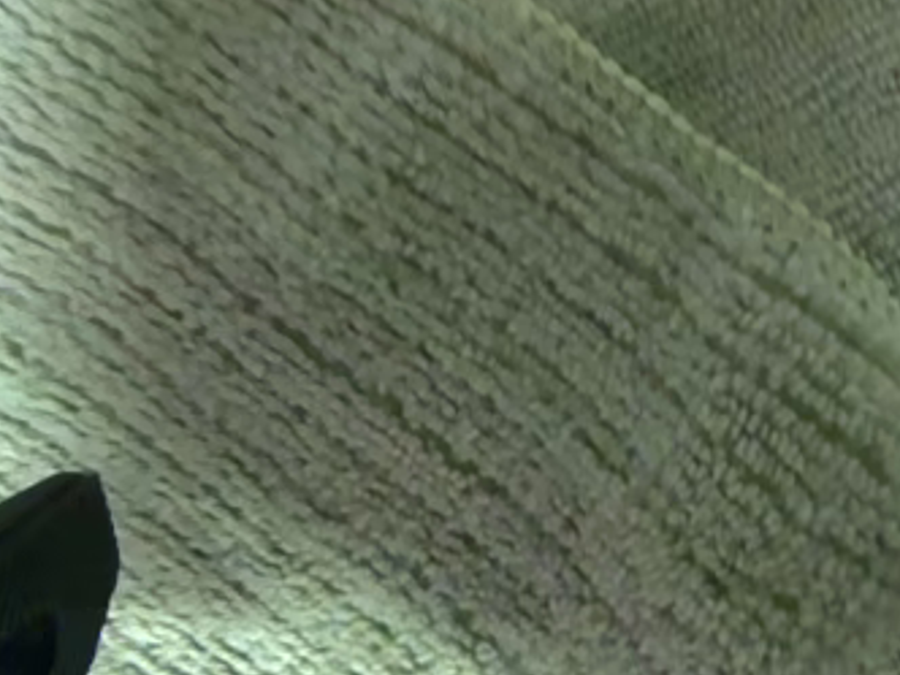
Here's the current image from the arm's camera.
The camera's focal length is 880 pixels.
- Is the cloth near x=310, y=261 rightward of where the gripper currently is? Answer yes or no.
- no
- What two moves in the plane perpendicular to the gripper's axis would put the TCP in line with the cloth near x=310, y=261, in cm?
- 2.2 cm to the left, 2.0 cm up
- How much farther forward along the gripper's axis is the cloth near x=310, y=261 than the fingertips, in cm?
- 2.2 cm
